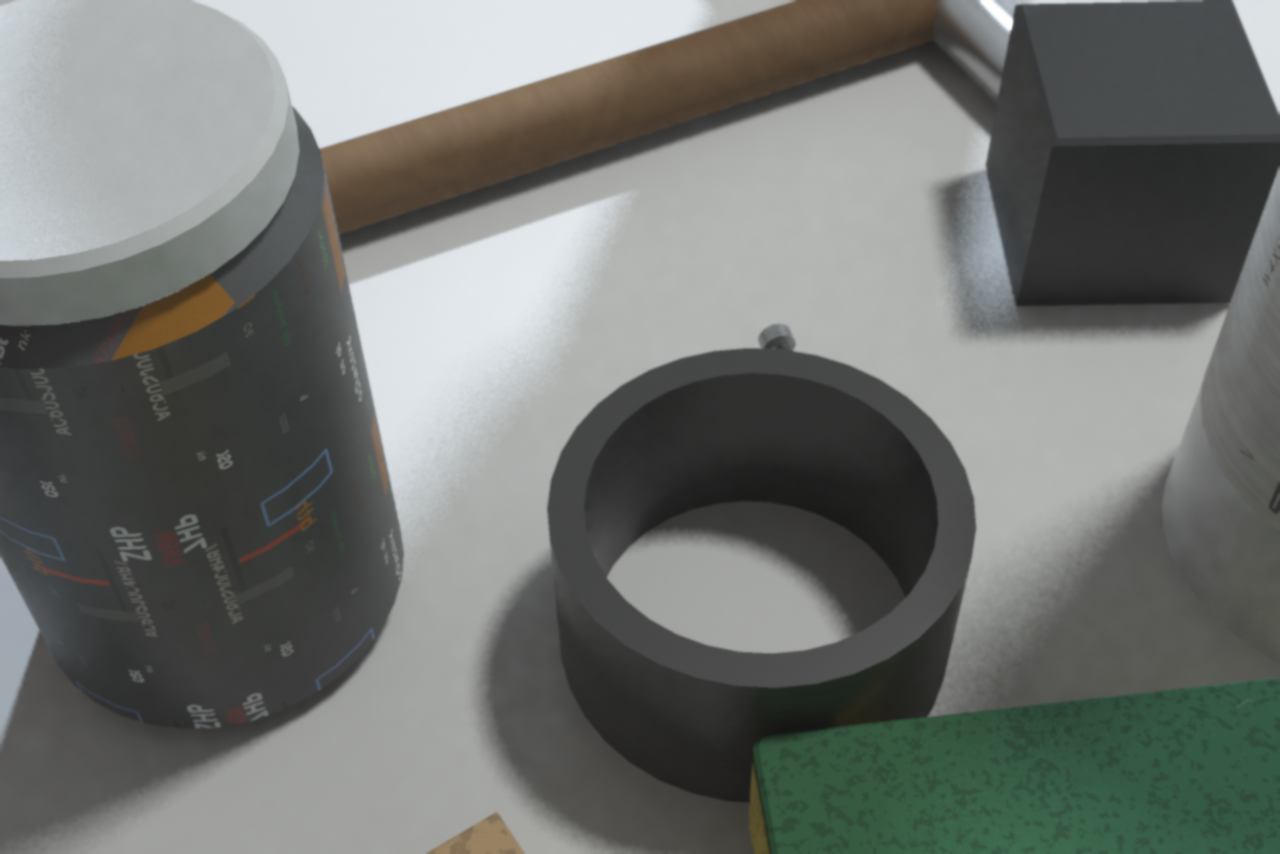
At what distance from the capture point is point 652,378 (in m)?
0.378

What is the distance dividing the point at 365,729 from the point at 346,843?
0.092 ft

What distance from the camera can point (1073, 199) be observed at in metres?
0.426

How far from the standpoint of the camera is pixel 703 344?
0.450 meters

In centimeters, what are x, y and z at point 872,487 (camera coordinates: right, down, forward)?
(5.5, 1.4, 38.9)

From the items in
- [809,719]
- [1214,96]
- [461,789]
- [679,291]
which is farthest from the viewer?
[679,291]

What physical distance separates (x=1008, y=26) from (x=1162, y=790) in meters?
0.261

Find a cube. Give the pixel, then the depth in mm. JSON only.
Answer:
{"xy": [1130, 152], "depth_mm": 414}

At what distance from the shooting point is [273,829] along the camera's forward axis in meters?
0.358

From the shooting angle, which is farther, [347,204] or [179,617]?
[347,204]

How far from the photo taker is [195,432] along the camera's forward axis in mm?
299

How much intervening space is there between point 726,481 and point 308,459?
0.120 metres

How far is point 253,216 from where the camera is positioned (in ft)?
0.935

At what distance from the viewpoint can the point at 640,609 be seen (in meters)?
0.394

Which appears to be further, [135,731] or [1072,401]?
[1072,401]

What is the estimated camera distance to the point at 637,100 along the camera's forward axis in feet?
1.603

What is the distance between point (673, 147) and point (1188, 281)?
15.7 cm

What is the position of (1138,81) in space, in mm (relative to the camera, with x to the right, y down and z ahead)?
(129, -90, 426)
